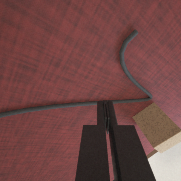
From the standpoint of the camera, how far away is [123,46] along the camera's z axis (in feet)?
0.480

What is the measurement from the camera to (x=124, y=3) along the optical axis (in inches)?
4.82

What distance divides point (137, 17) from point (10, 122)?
22.8cm

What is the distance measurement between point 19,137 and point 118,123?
0.201 metres

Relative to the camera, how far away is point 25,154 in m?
0.244

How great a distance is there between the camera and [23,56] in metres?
0.130

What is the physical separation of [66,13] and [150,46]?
12.3cm

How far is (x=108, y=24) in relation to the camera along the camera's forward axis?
13.1 centimetres

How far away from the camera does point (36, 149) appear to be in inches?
9.60

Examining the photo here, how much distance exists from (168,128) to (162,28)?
17.8 centimetres

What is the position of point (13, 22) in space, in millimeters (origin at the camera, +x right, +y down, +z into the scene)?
(-70, -62, 110)

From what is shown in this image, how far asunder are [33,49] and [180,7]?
187mm

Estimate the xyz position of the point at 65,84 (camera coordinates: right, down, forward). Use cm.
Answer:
(-3.5, -0.9, 16.5)

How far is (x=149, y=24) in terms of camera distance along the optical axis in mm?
144

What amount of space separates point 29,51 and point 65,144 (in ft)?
0.703

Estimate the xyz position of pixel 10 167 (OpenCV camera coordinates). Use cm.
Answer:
(-17.1, 16.7, 25.8)

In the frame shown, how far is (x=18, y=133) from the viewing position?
0.200 meters

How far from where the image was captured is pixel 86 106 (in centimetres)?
20.6
